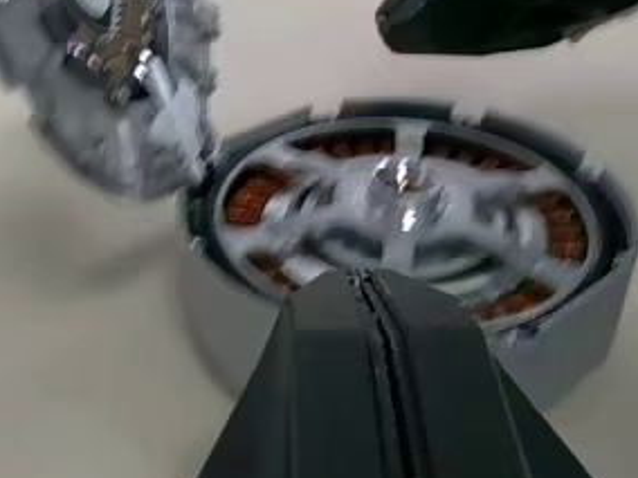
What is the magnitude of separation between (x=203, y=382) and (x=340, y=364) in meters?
0.115

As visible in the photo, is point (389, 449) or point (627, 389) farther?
point (627, 389)

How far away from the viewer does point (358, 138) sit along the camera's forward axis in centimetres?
22.0

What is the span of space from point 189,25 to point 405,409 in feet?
0.519

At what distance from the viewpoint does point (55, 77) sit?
5.93 inches

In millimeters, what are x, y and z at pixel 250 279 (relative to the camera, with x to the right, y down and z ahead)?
(-13, 8, 169)

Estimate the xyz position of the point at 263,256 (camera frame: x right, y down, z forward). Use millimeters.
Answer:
(-11, 4, 179)

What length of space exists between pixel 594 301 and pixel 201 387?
80mm

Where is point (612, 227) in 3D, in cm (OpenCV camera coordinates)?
(6.1, -0.2, 18.4)

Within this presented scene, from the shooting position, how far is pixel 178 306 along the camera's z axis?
0.666 ft

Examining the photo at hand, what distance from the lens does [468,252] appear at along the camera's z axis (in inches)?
7.09

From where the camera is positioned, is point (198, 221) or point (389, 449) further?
point (198, 221)

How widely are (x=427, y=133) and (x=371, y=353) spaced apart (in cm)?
15.1

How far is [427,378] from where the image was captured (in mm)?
70

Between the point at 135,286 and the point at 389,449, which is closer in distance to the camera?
the point at 389,449

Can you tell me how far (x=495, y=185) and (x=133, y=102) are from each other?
83mm

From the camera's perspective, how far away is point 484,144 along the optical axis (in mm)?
214

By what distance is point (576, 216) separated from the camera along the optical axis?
0.190m

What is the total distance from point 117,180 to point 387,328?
10.0 cm

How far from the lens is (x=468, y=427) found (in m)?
0.066

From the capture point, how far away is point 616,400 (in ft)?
0.586
